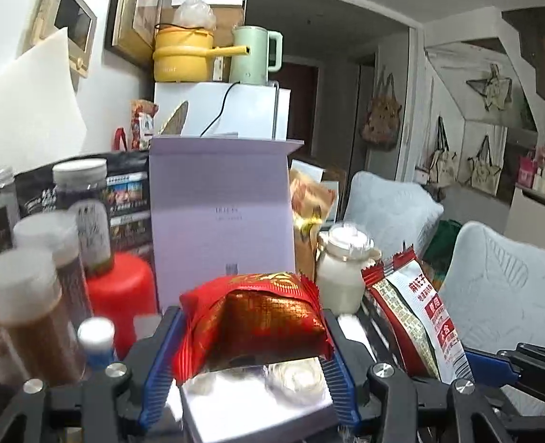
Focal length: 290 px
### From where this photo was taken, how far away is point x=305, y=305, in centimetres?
10.0

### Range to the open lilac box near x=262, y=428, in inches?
8.8

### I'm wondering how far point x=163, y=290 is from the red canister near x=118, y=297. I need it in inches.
4.9

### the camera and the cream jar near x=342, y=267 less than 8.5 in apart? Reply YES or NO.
NO

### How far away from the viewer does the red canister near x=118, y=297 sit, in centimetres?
25.7

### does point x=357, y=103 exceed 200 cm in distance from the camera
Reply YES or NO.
YES

